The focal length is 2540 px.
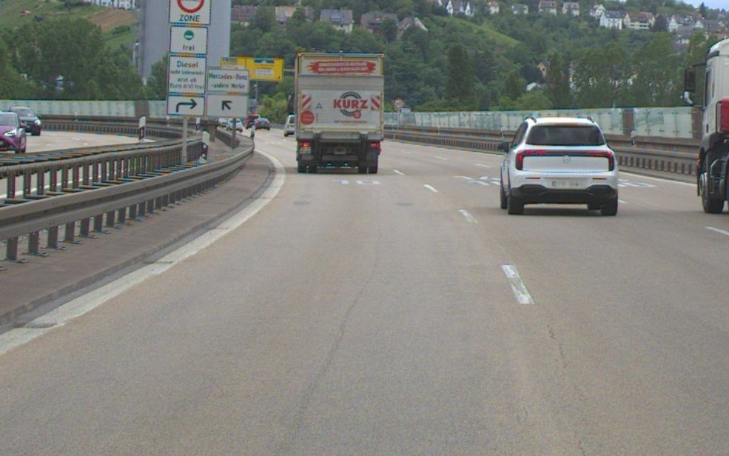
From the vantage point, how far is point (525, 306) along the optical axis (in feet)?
69.6

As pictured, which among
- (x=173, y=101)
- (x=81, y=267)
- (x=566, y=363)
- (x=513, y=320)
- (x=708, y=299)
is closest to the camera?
(x=566, y=363)

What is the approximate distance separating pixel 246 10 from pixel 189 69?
1.61m

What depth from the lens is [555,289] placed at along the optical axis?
941 inches

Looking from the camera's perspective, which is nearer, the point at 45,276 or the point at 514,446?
the point at 514,446

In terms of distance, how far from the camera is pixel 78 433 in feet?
41.0

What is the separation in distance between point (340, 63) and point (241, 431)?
61.1m

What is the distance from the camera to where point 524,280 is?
2512 centimetres

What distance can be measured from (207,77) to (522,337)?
3160cm

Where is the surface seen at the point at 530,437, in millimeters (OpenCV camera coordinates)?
(818, 1028, 12506)

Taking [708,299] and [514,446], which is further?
[708,299]

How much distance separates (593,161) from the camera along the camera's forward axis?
4166 cm

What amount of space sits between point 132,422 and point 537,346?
526 centimetres

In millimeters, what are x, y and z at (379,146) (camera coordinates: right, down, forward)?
(439, -2359, 74507)

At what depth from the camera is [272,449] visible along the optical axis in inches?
472

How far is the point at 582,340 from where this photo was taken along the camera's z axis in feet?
59.3

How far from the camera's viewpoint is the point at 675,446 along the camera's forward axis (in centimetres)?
1220

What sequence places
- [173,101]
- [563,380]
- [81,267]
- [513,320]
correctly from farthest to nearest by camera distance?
[173,101] → [81,267] → [513,320] → [563,380]

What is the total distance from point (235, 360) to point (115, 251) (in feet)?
37.0

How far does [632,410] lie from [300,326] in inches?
226

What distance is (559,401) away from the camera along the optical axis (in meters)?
14.1

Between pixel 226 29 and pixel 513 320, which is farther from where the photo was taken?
pixel 226 29

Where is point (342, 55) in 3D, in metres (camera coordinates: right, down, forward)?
(-0.64, -4.98, 73.54)
